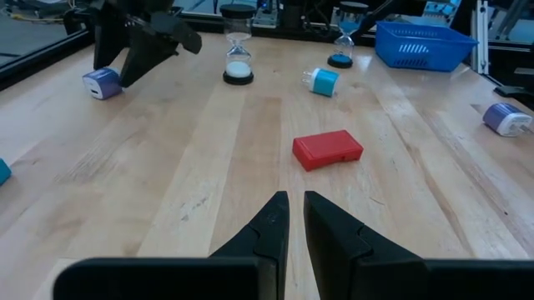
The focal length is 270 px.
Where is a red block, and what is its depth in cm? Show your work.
Location: (327, 148)
Edge pixels: (295, 155), (358, 143)
Span in the image = sqrt((358 - 295)**2 + (155 - 143)**2) = 64 px
Real span ~ 6.5 cm
Distance = focal length * real span / span in the image = 270 * 6.5 / 64 = 27.4 cm
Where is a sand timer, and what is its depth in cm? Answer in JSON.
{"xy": [238, 43], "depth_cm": 37.6}
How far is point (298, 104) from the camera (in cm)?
35.7
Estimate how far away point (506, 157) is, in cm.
29.6
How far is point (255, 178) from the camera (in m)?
0.243
